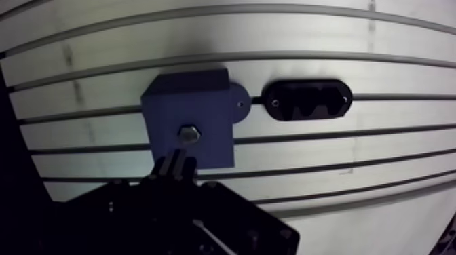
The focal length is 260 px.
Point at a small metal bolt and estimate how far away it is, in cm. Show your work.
Position in the image: (188, 135)
Edges: (178, 135), (201, 135)
Apparent span = 201 - 178 = 23 px
Physical span ≈ 2.0 cm
Distance = focal length · physical span / apparent span = 260 · 2.0 / 23 = 22.6 cm
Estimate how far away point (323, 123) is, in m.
0.298
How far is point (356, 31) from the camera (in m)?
0.245
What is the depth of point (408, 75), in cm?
26.7
